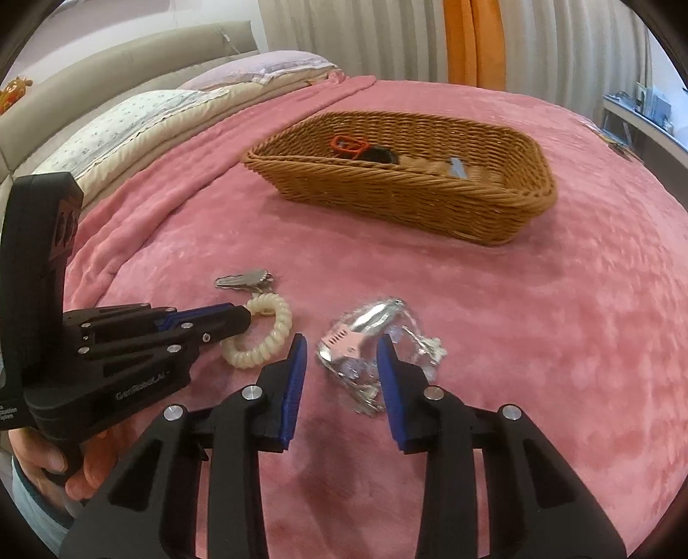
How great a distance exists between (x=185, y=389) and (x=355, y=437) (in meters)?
0.110

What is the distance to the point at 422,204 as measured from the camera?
185 millimetres

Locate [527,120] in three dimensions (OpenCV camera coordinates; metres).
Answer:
(0.481, -0.415, 0.470)

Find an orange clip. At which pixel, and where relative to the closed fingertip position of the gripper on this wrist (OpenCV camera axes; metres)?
(347, 145), offset (0.003, -0.168, 0.106)

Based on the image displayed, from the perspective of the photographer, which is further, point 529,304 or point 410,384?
point 529,304

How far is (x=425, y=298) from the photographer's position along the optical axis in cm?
16.3

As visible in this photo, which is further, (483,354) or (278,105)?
(278,105)

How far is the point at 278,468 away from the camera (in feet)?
0.341

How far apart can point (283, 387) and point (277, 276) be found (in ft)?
0.409

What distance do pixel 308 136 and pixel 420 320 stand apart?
275 millimetres

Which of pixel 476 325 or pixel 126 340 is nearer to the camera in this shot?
pixel 126 340

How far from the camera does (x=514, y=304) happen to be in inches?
5.80

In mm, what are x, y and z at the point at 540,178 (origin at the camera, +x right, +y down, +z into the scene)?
(152, -78, 151)

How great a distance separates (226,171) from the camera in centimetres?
37.4

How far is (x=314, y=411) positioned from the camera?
0.407 feet

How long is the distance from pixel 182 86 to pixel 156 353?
3.829 feet

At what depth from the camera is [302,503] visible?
91 mm

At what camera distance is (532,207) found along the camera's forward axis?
128 mm
